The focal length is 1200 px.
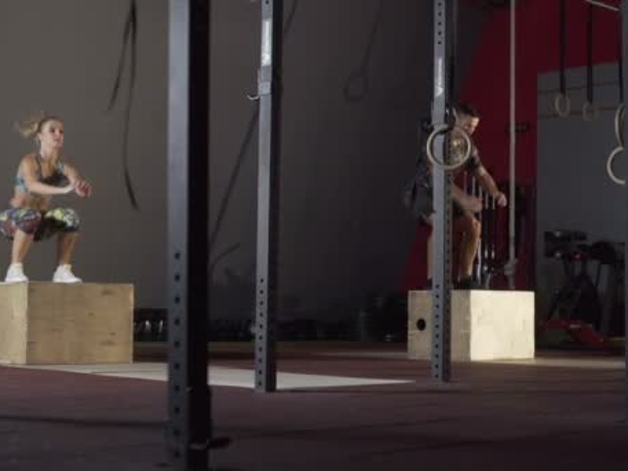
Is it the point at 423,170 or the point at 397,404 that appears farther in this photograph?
the point at 423,170

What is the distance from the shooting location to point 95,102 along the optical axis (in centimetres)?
843

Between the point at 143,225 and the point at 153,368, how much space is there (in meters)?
3.30

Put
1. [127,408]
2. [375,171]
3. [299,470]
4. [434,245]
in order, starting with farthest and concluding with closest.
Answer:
[375,171] → [434,245] → [127,408] → [299,470]

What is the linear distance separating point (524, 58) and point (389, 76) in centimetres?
119

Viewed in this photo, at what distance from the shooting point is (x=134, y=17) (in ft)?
27.9

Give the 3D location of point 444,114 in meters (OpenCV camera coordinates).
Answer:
(0.52, -0.48, 4.76)

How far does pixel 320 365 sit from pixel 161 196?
3.26 meters

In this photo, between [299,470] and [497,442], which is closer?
[299,470]

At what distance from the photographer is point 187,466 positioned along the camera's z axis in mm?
2286

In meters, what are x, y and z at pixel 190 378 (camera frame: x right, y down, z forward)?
(-0.24, 0.28, 2.34)

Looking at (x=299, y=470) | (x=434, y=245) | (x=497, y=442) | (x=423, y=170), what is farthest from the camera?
(x=423, y=170)

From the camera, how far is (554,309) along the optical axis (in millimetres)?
9097

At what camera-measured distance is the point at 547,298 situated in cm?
988

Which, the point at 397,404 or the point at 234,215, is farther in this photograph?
the point at 234,215

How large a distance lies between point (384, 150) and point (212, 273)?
198 centimetres

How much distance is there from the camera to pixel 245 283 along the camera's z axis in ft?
31.7

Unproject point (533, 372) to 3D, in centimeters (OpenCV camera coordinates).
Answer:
(102, 64, 555)

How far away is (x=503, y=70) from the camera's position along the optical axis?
34.3ft

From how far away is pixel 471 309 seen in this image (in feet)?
21.9

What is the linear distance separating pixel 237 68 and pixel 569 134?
112 inches

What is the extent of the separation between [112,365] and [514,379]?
6.67 feet

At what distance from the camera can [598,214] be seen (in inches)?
384
